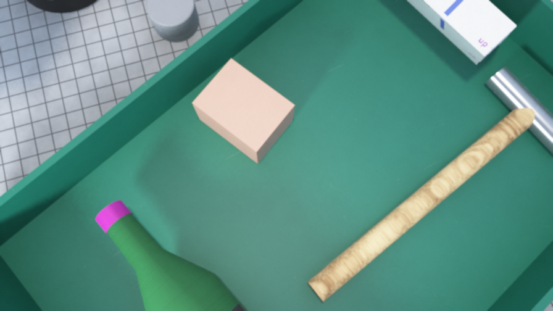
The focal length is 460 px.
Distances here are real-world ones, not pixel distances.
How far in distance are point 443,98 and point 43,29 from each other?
0.471 metres

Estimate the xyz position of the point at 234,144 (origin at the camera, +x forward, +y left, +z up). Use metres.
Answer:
(0.503, 0.046, 0.012)

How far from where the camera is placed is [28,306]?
17.76 inches

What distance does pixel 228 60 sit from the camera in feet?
1.750

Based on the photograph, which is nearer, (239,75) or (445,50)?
(239,75)

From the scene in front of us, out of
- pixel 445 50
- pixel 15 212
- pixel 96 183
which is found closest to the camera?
pixel 15 212

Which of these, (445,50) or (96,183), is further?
(445,50)

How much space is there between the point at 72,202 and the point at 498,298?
45.6 centimetres

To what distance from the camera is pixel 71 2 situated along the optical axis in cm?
53.1

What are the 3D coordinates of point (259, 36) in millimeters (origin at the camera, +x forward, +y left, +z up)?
(544, 20, 139)

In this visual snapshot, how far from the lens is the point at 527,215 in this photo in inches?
19.63

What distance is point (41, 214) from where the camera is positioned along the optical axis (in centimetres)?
49.2

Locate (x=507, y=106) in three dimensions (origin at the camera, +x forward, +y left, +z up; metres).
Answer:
(0.520, -0.259, 0.055)

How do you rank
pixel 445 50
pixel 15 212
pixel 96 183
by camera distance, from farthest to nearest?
pixel 445 50 > pixel 96 183 > pixel 15 212

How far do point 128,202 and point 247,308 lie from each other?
16.8 cm

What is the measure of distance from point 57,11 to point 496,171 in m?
0.532

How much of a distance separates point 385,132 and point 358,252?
14.0cm

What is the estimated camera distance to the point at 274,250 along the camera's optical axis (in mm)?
486

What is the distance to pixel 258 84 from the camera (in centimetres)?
47.3

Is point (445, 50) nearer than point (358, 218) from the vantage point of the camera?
No

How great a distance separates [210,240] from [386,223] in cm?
18.3

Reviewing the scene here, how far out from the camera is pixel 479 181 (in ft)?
1.663

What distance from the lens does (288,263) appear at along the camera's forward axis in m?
0.483
